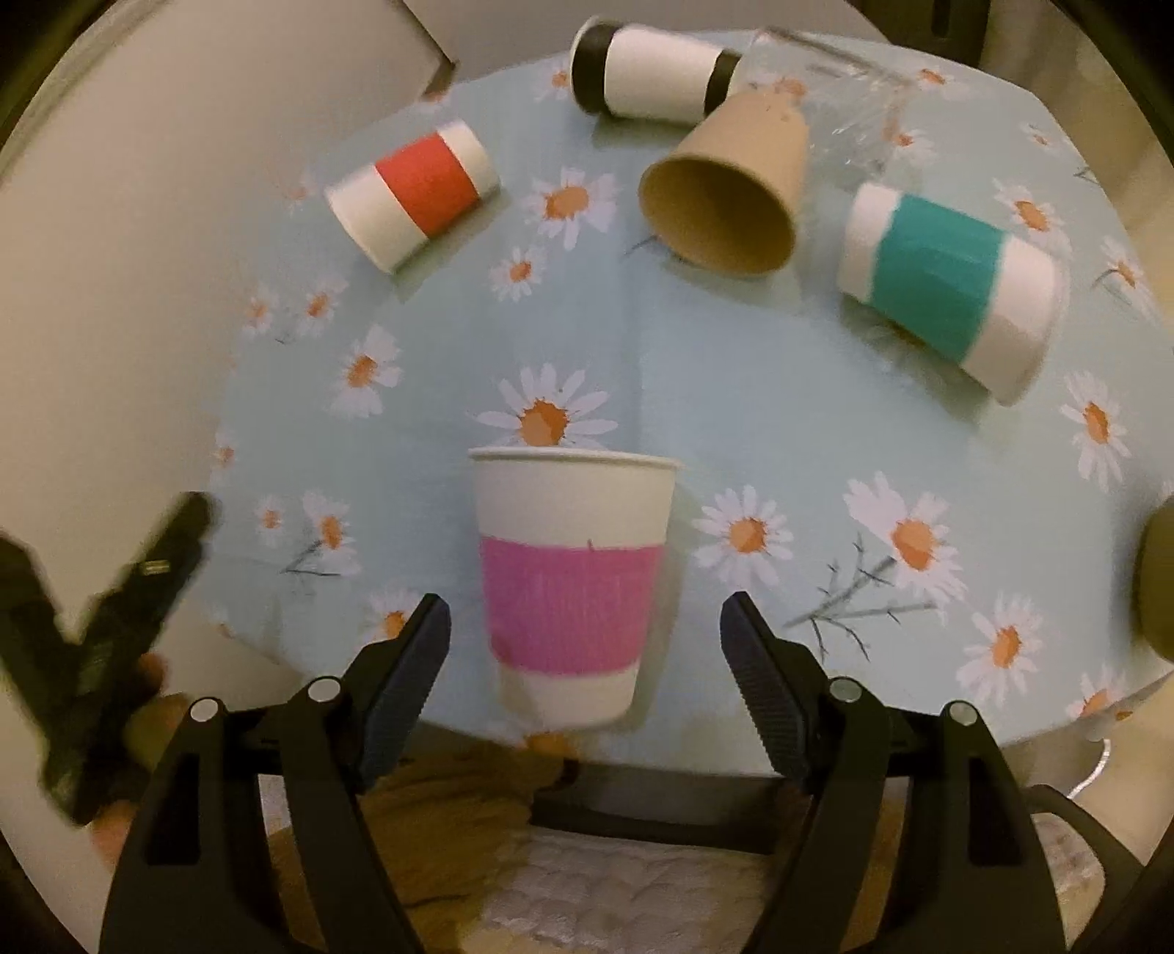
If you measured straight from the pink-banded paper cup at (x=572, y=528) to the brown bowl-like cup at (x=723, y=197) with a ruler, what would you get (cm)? 16.8cm
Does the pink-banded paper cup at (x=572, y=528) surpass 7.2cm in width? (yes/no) No
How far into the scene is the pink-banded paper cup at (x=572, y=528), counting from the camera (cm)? 12.9cm
